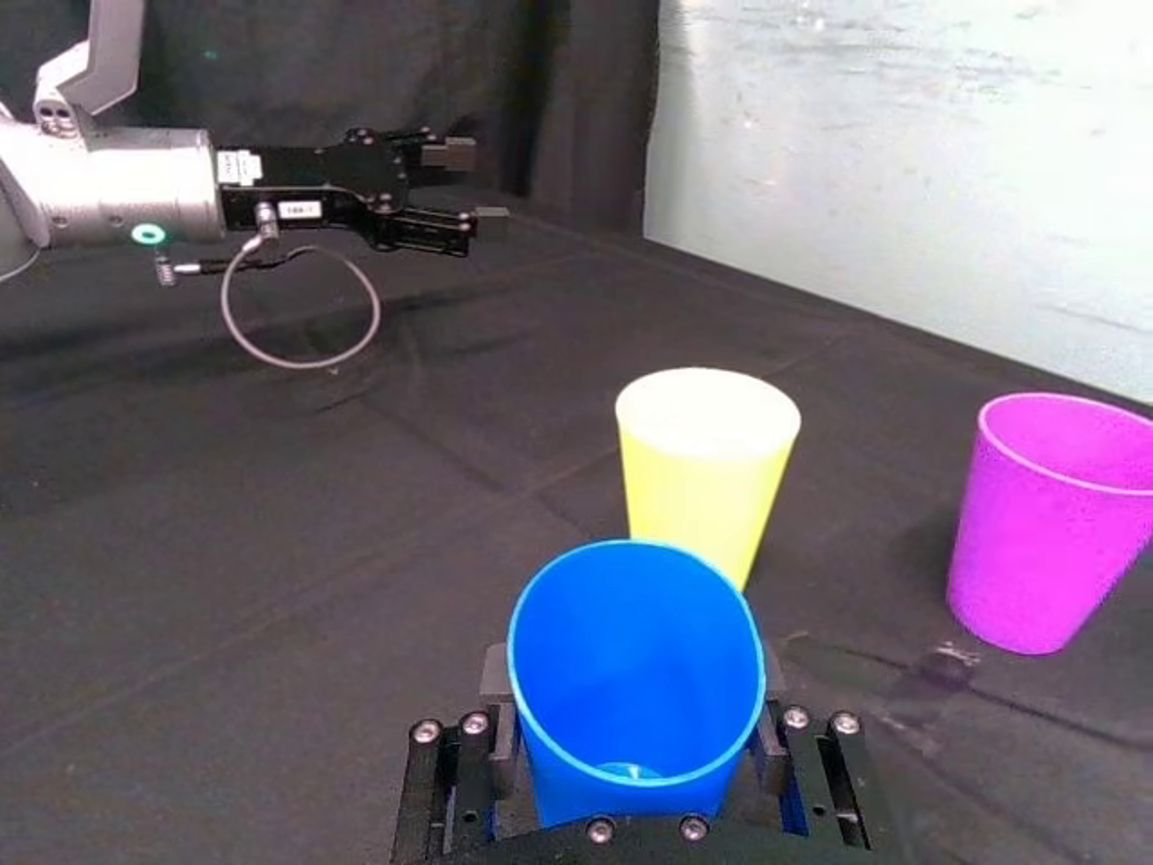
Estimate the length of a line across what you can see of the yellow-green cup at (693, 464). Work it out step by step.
Actual span ≈ 5.5 cm
Edge pixels: (620, 439), (775, 493)
Apparent span = √((775 − 620)² + (493 − 439)²) = 164 px
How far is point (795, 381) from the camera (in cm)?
44.4
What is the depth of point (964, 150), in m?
0.687
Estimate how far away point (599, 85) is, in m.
0.865
